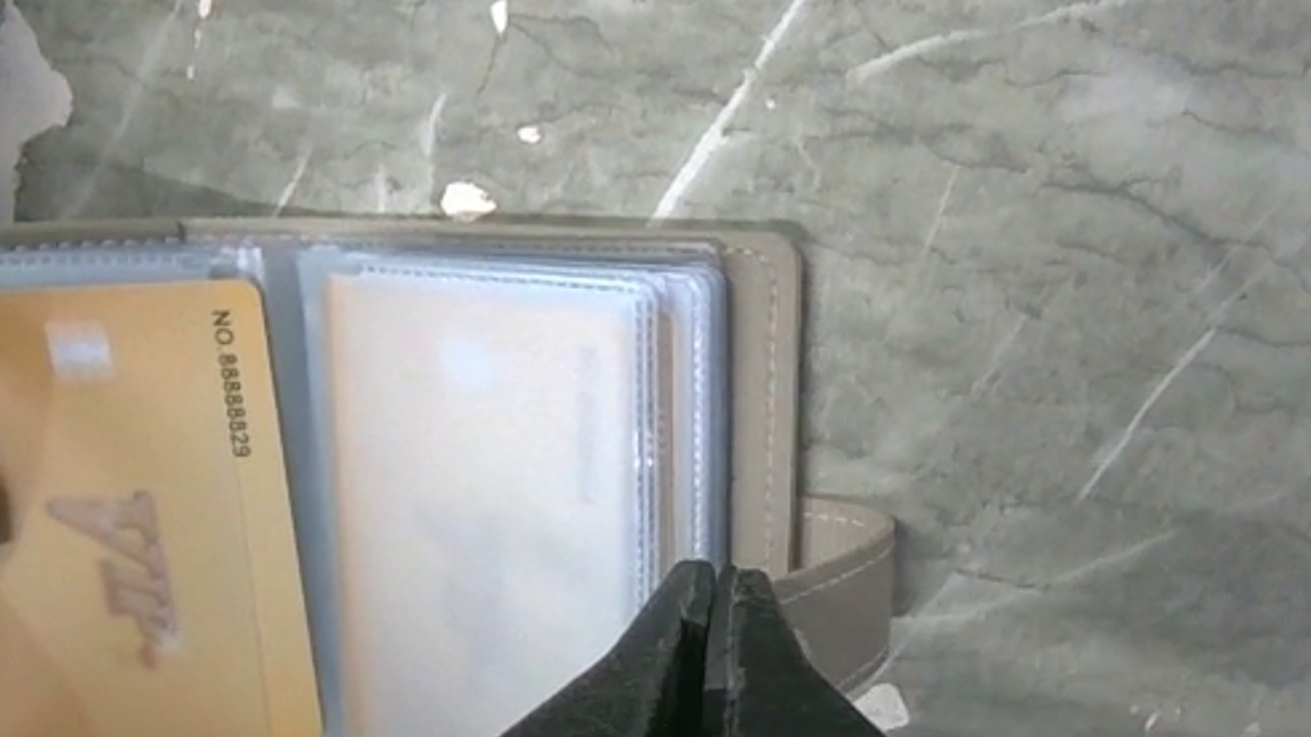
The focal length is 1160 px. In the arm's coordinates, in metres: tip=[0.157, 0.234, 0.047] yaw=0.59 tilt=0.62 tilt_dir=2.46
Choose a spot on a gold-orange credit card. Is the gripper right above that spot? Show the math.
Gold-orange credit card: at (89, 391)
Where the gripper would land: (780, 504)
Offset right in the picture ≈ -0.103 m
Offset up in the picture ≈ 0.020 m
Picture right, in the arm's axes = (cos(yaw), sin(yaw)) = (cos(0.59), sin(0.59)) = (0.831, 0.556)
Picture up, in the arm's axes = (-sin(yaw), cos(yaw)) = (-0.556, 0.831)
Move = offset right · picture right + offset up · picture up = -0.103 · (0.831, 0.556) + 0.020 · (-0.556, 0.831) = (-0.097, -0.041) m
Goal = tip + move = (0.157, 0.234) + (-0.097, -0.041) = (0.060, 0.193) m
Length of the move = √((-0.097)² + (-0.041)²) = 0.105 m
Lined up (within 0.02 m)? 0.105 ≥ 0.02, so no
